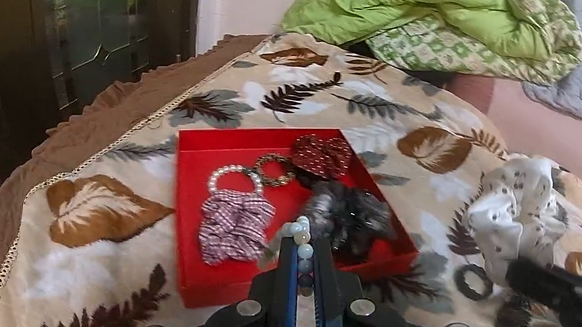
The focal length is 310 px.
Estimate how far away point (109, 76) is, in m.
0.746
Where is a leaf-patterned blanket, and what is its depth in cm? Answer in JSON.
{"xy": [88, 272], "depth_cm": 22.7}
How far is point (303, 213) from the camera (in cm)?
31.3
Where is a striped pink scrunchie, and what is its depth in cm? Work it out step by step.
Position in the image: (236, 220)
Edge pixels: (201, 225), (264, 231)
Span in the image = sqrt((264 - 201)^2 + (231 - 225)^2) = 63 px
Physical span ≈ 6.1 cm
Distance = focal length * physical span / span in the image = 310 * 6.1 / 63 = 30.0 cm
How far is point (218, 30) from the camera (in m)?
1.077
